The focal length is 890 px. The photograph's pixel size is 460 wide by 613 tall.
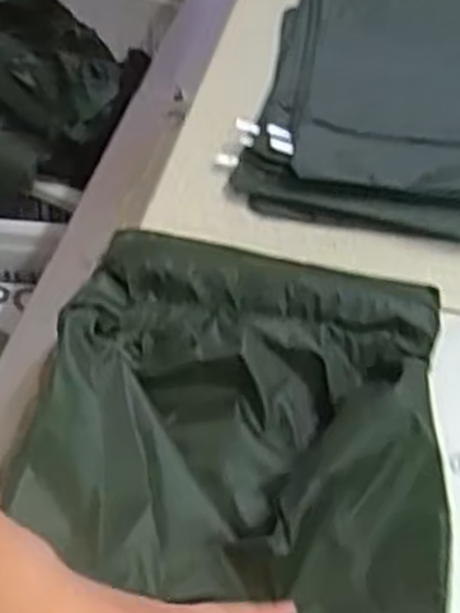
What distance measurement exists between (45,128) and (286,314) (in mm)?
839

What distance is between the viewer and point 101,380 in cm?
48.3

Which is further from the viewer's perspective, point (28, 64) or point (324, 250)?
point (28, 64)

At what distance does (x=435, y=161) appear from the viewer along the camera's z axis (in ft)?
2.210

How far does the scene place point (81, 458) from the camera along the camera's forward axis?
18.31 inches

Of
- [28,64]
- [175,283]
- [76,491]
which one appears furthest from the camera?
[28,64]

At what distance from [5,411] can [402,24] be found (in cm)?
52.3

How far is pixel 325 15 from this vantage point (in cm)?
82.4

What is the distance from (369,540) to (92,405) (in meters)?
0.156

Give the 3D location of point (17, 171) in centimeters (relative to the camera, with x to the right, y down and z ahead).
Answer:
(-29.8, -18.9, 125.7)

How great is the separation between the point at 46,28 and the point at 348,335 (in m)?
1.048

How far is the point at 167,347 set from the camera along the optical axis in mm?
533

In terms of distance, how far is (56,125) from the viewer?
50.39 inches

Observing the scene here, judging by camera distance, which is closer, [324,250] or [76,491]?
[76,491]

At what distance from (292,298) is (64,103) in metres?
0.829

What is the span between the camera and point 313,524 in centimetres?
45.9

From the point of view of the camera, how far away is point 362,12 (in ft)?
2.716

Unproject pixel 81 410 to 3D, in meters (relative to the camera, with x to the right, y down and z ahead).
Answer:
(-0.076, 0.054, 0.464)

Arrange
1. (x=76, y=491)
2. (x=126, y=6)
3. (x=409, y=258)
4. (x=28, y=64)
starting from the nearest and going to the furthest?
1. (x=76, y=491)
2. (x=409, y=258)
3. (x=28, y=64)
4. (x=126, y=6)

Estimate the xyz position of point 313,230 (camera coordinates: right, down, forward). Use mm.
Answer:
(61, -56, 650)

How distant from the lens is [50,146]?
128.2 centimetres

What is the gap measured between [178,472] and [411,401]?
13.0 cm
